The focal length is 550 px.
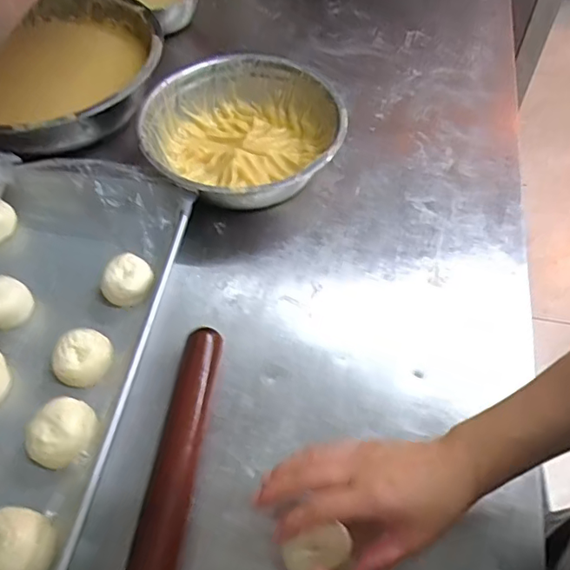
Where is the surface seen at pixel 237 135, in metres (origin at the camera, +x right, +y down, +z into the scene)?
(-0.065, -0.205, 0.754)

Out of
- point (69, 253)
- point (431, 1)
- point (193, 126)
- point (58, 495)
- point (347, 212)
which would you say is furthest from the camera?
point (431, 1)

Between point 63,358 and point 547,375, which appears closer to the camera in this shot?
point 547,375

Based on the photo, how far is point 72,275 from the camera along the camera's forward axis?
1.997 feet

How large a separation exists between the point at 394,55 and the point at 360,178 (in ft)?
0.971

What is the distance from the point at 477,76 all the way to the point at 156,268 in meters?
0.568

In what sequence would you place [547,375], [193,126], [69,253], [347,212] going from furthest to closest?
[193,126] → [347,212] → [69,253] → [547,375]

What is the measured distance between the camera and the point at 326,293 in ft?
2.050

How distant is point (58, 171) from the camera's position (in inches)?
25.70

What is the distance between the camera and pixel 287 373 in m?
0.565

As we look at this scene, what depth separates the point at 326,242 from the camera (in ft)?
2.172

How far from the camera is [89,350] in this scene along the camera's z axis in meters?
0.534

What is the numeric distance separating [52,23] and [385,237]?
0.632 metres

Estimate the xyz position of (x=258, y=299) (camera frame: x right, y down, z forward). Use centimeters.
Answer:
(-3.0, 1.6, 61.8)

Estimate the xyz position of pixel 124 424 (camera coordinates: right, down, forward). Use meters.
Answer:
(-0.152, 0.132, 0.519)

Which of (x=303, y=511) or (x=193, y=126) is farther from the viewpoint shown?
(x=193, y=126)

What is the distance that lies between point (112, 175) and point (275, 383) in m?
0.317

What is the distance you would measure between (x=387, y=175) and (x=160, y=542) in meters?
0.503

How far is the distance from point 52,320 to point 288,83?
1.440ft

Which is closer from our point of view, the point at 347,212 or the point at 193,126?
the point at 347,212

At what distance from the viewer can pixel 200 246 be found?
2.165 feet

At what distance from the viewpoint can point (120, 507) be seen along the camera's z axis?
49.3cm

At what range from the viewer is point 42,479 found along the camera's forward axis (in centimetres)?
48.9
